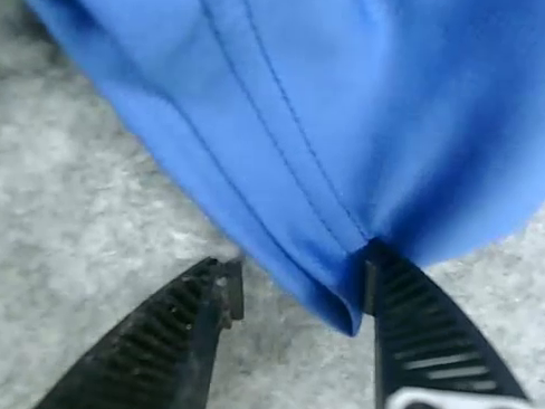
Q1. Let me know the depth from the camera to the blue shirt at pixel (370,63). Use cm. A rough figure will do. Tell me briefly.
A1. That's 10 cm.

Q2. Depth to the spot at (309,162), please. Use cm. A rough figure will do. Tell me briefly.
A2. That's 11 cm.

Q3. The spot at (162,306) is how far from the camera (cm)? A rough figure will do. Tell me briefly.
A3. It's about 10 cm away.

